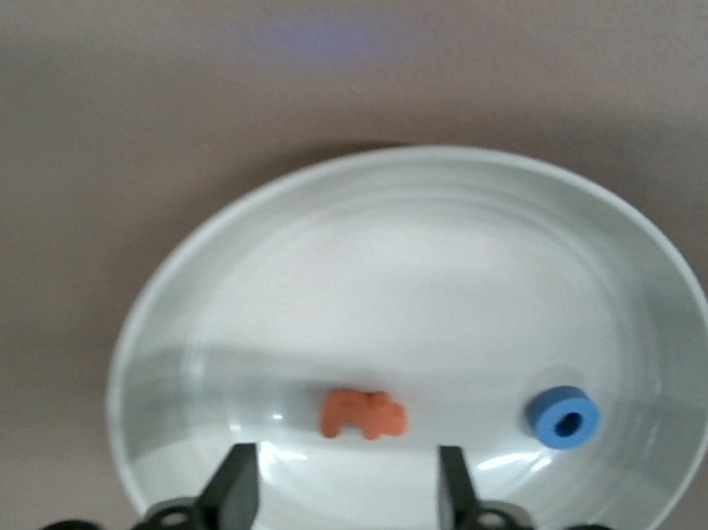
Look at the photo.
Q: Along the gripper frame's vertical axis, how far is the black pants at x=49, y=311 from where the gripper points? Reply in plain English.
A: The camera can't see the black pants from here.
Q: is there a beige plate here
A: Yep.
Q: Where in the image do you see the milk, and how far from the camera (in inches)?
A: I can't tell, because I don't see any milk.
